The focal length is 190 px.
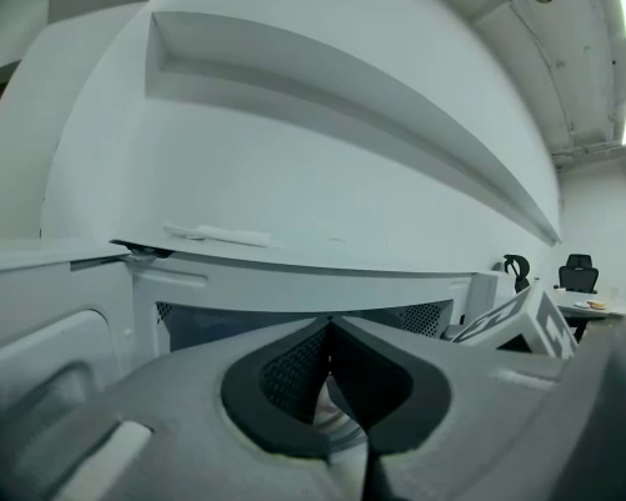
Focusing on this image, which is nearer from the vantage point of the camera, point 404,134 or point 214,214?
point 214,214

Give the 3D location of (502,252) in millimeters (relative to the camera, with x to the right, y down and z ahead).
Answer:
(1247, 60, 898)

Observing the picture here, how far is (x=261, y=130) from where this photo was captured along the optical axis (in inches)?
16.51

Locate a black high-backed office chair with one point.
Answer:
[576,272]

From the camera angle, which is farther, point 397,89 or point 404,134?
point 404,134

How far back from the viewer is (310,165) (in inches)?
18.45

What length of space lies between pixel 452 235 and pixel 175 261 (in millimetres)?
898

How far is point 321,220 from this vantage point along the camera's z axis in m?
0.493

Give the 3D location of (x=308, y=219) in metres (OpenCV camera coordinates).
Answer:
(-0.014, -0.081, 0.482)

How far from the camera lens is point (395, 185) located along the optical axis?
1.841ft

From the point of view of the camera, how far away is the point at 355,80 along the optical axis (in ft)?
1.259

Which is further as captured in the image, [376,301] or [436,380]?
[376,301]

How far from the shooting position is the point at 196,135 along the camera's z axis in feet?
1.226

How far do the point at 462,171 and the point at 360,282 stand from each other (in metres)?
0.955

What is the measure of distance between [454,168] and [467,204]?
19.6cm

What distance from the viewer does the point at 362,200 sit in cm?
52.7

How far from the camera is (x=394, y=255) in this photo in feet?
1.904

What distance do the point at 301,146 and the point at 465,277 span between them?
0.467 meters
